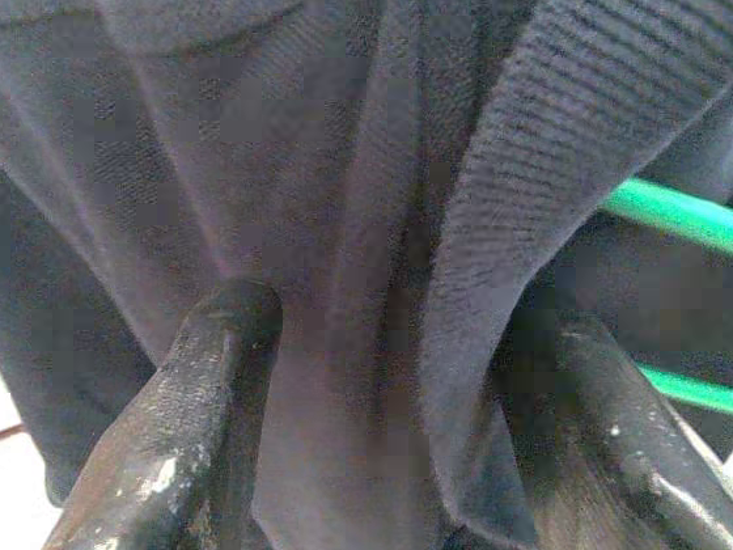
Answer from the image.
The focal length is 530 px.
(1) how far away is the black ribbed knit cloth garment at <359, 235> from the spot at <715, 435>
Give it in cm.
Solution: 9.5 centimetres
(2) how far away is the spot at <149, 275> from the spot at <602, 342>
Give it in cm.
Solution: 9.5 centimetres
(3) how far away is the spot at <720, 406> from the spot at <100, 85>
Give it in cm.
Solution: 13.7 centimetres
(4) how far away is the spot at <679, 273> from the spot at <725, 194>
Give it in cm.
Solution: 1.9 centimetres
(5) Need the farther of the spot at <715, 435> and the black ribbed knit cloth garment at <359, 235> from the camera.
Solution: the spot at <715, 435>
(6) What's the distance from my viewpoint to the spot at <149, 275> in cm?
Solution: 12.0 centimetres
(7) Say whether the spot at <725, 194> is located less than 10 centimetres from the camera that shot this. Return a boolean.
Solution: true
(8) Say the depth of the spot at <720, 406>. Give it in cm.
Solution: 11.1 centimetres
